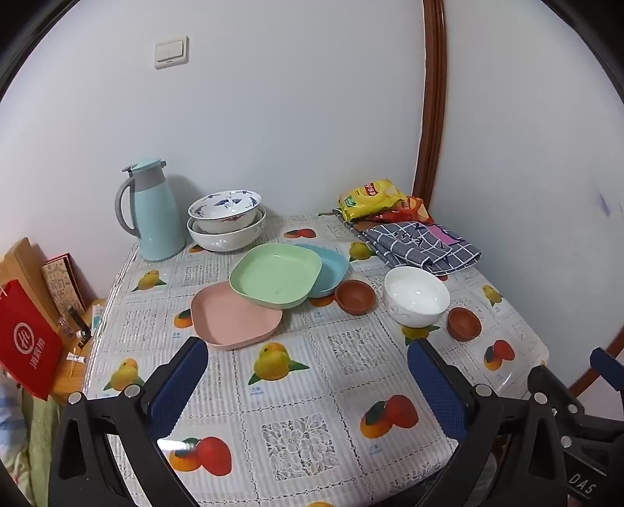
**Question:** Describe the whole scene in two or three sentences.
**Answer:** A table in the corner of a room is covered with a fruit-patterned cloth and holds pastel plates, white and brown bowls, a jug, snack packets and a checked cloth. The walls are pale, and a red bag sits off to the left of the table. Black gripper parts reach into the view from the bottom and right.

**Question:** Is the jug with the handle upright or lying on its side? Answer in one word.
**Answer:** Upright

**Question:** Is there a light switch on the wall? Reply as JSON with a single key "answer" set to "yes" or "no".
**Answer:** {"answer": "yes"}

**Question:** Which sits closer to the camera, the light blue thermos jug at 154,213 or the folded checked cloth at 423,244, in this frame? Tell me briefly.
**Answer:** The light blue thermos jug is closer to the camera.

